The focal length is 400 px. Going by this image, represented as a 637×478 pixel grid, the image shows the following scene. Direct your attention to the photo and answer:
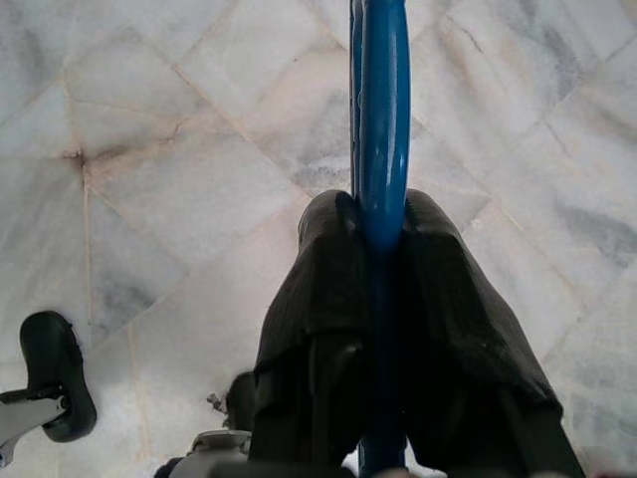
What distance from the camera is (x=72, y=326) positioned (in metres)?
0.623

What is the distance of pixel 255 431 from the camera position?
61mm

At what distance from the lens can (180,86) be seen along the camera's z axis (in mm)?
674

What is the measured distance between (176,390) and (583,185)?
2.739 ft

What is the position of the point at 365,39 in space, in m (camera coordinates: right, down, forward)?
(0.008, -0.036, 0.073)

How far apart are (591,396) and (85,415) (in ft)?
2.912

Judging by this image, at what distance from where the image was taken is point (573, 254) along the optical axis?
0.775m

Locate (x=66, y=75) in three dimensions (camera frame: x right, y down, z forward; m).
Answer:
(-0.410, -0.257, 0.650)

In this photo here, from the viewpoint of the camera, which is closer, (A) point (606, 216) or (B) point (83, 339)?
(B) point (83, 339)

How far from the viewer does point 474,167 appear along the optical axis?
0.749 m

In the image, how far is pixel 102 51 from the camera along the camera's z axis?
25.99 inches

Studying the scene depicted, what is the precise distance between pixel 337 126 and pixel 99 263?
0.455 meters

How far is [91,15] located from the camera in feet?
2.164

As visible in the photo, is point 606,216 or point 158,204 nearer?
point 158,204

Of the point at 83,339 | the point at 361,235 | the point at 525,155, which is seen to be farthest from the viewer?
the point at 525,155

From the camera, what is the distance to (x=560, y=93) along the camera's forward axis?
2.616 ft

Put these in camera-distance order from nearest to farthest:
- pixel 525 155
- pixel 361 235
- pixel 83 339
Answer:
pixel 361 235, pixel 83 339, pixel 525 155

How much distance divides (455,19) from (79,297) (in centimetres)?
82.4

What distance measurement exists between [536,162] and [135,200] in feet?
2.400

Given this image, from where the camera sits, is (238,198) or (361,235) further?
(238,198)

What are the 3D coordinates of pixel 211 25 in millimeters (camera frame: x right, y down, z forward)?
(-185, -357, 687)

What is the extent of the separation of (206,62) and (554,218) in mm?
702

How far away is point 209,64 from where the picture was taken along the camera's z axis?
68.3 centimetres
